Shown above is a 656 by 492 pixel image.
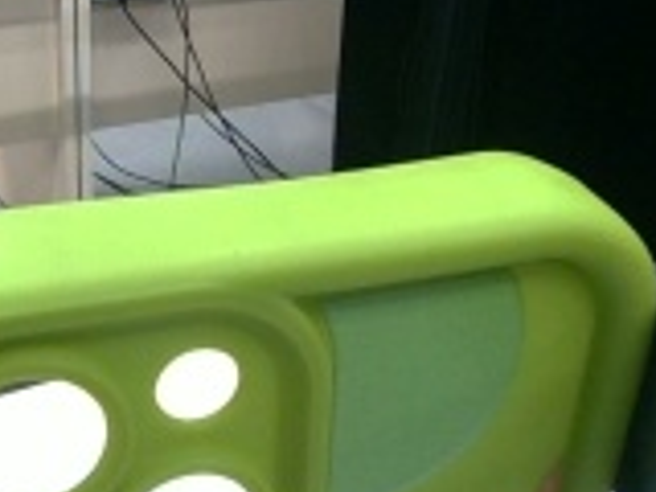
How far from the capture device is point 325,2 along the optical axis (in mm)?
1927

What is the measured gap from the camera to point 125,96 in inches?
68.60

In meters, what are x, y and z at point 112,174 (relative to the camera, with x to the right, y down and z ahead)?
(-0.549, -0.183, 2.204)

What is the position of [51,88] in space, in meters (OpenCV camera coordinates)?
(-0.535, -0.306, 1.654)

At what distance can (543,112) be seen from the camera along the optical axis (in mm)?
1489

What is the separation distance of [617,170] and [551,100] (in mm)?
151

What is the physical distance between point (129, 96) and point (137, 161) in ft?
1.78

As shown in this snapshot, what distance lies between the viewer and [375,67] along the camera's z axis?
4.942 ft

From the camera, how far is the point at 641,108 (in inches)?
53.55

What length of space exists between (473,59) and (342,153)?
263mm

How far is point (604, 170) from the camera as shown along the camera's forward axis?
1432mm

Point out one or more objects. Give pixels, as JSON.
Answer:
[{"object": "case", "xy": [248, 473]}]

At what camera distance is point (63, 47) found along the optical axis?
1610 millimetres

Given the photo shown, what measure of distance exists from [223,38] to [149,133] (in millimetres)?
666

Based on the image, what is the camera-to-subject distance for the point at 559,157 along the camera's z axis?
58.30 inches
